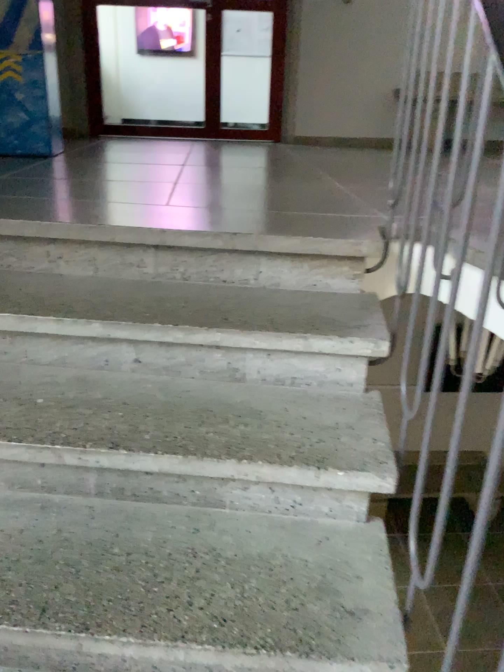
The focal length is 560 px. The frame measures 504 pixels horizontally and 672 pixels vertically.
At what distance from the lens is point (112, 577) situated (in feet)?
3.48

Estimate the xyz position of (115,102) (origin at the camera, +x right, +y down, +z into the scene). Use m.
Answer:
(-1.17, -1.96, 4.86)

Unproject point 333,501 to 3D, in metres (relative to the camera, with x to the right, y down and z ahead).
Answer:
(0.18, 0.37, 1.21)

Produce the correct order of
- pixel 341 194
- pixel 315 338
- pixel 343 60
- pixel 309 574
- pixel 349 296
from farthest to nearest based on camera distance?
pixel 343 60
pixel 341 194
pixel 349 296
pixel 315 338
pixel 309 574

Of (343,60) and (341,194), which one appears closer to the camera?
(341,194)

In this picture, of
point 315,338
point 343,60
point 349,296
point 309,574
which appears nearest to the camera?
point 309,574

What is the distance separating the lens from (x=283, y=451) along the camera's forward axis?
1.18 metres

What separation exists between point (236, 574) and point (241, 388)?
1.55ft

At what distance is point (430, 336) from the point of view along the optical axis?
41.5 inches

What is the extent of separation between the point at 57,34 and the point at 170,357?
3.08 m

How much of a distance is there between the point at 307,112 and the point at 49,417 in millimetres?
4241

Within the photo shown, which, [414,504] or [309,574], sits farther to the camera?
[309,574]

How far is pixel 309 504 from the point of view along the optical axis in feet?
4.00

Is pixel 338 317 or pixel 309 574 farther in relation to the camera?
pixel 338 317

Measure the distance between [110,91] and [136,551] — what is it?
456cm

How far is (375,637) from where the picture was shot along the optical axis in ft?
3.15

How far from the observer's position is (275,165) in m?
3.31

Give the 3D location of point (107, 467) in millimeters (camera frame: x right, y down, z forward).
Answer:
(-307, 297, 1200)

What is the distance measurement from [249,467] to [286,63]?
4.38 meters

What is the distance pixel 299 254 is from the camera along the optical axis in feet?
5.24

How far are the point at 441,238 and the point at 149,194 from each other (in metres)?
1.39

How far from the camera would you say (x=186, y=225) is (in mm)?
1650

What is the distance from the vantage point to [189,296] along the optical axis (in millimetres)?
1587
